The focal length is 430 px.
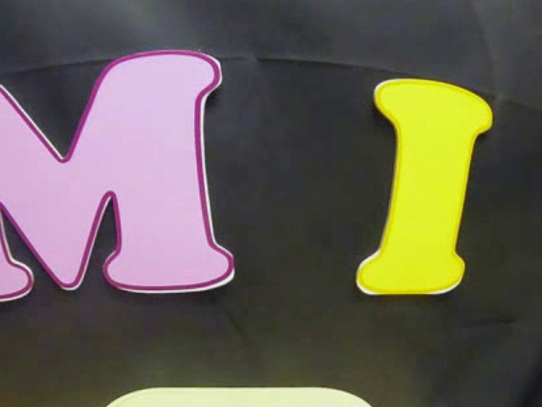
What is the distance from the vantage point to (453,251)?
1.647 ft

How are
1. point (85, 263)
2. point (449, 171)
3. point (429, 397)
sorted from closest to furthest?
point (85, 263) → point (449, 171) → point (429, 397)

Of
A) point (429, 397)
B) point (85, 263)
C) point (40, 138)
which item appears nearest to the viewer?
point (40, 138)

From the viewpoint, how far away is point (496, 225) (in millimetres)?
506

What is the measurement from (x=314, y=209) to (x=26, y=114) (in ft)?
1.058

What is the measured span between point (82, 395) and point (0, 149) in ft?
1.318

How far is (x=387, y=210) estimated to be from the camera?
0.475 metres

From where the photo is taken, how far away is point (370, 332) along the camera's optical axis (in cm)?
51.7

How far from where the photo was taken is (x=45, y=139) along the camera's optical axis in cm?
39.0

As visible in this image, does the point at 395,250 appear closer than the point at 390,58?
No

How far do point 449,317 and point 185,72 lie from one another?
1.533 ft

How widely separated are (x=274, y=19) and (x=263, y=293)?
13.69 inches

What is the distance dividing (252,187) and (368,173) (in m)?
0.130

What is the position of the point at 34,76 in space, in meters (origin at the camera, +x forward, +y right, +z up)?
(0.377, -0.226, 0.167)

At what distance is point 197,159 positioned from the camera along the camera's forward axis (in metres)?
0.426

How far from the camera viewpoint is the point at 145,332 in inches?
18.34

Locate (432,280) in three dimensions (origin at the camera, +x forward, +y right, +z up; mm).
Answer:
(508, 211, -94)

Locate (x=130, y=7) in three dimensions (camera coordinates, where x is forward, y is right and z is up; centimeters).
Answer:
(38.6, -12.1, 24.4)

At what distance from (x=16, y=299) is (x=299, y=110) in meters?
0.407

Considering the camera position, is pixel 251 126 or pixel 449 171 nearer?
pixel 251 126

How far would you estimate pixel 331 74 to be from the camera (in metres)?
0.434

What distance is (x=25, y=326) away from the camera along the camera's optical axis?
43.7 centimetres
